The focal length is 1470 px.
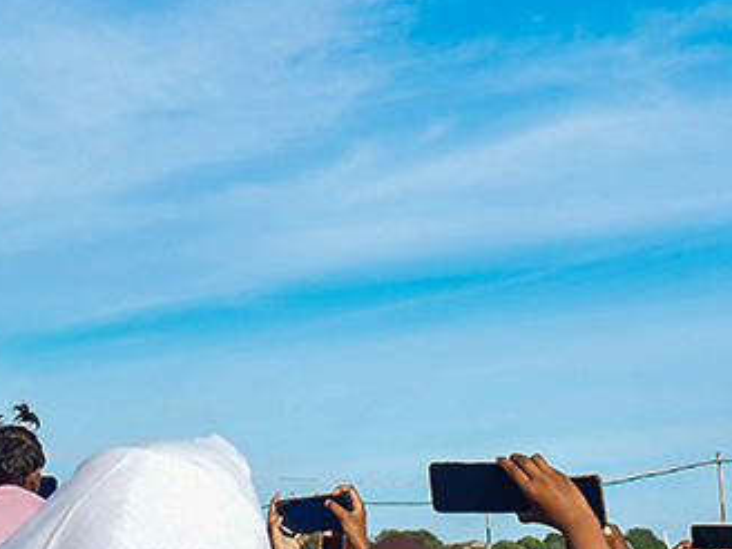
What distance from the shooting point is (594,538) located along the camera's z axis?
3.75 m

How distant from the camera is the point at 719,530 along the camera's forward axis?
8030mm

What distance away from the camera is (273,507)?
15.2ft

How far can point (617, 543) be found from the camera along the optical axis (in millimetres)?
5027

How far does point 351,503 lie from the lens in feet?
16.0

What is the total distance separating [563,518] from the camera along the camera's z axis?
149 inches

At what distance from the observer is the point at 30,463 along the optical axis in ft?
17.4

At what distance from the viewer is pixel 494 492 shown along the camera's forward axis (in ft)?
14.3
